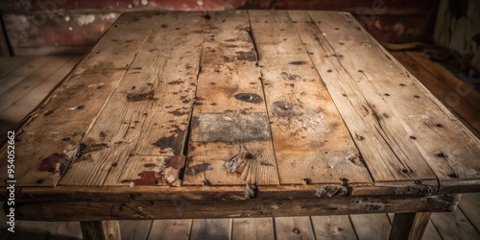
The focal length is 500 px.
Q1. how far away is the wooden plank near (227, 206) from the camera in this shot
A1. 42.0 inches.

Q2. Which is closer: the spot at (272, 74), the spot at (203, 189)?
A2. Going with the spot at (203, 189).

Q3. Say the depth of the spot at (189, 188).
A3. Estimated at 38.9 inches.

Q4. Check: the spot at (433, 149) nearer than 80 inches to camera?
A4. Yes

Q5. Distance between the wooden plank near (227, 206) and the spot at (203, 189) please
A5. About 4.0 inches, straight-line.

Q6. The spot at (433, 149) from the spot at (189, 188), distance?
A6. ~21.5 inches

